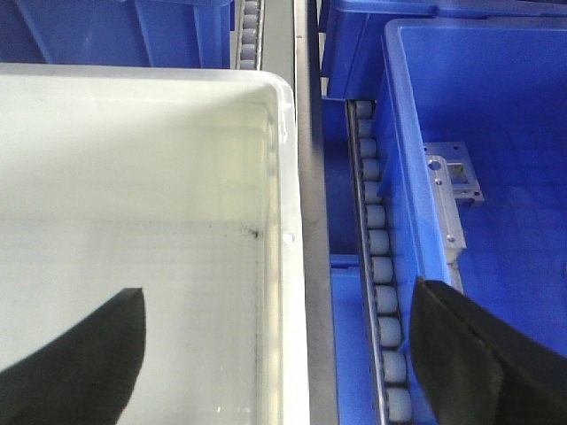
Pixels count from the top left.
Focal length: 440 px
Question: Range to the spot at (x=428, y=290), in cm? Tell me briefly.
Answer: The spot at (x=428, y=290) sits 11.7 cm from the camera.

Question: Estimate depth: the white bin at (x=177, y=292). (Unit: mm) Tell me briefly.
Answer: The depth of the white bin at (x=177, y=292) is 464 mm.

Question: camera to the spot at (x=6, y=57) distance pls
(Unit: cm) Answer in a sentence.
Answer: The z-distance from the camera to the spot at (x=6, y=57) is 56.1 cm.

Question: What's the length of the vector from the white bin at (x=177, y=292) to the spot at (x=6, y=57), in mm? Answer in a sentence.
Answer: The vector from the white bin at (x=177, y=292) to the spot at (x=6, y=57) has a length of 380 mm.

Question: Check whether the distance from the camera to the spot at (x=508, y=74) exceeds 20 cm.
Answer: Yes

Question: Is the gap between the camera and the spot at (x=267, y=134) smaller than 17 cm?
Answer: No

